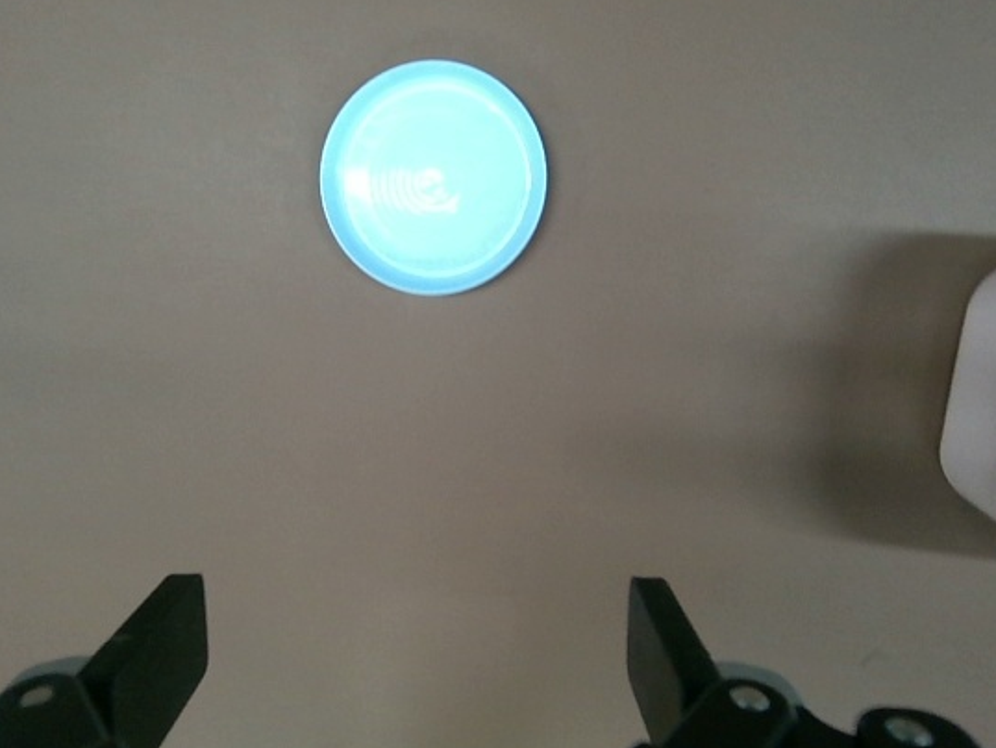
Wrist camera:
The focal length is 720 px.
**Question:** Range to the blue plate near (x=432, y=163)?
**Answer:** 58.7 centimeters

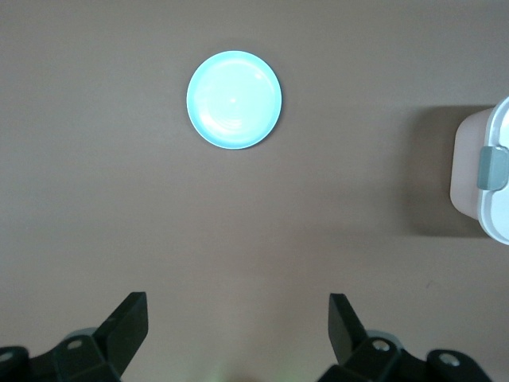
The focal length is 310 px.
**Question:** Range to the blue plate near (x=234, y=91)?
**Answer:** 60.2 centimeters

